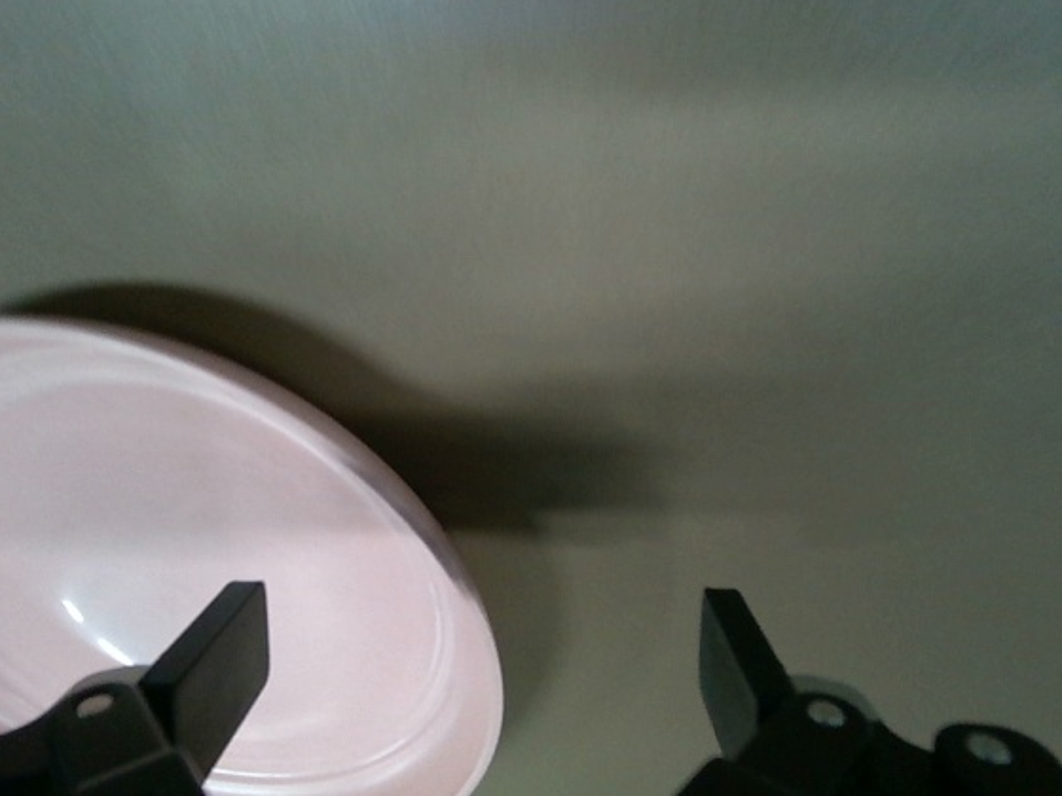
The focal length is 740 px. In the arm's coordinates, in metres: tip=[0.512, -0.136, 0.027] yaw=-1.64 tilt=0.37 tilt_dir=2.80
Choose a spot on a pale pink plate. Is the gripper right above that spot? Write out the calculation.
Pale pink plate: at (110, 474)
Spot straight below the gripper: (503, 538)
Offset right in the picture ≈ -0.104 m
Offset up in the picture ≈ 0.015 m
Picture right, in the arm's axes = (cos(yaw), sin(yaw)) = (cos(-1.64), sin(-1.64)) = (-0.069, -0.998)
Picture up, in the arm's axes = (-sin(yaw), cos(yaw)) = (0.998, -0.069)
Move = offset right · picture right + offset up · picture up = -0.104 · (-0.069, -0.998) + 0.015 · (0.998, -0.069) = (0.022, 0.103) m
Target = tip + move = (0.512, -0.136) + (0.022, 0.103) = (0.534, -0.033) m
Length of the move = √(0.022² + 0.103²) = 0.105 m
Lined up (within 0.02 m)? 0.105 ≥ 0.02, so no
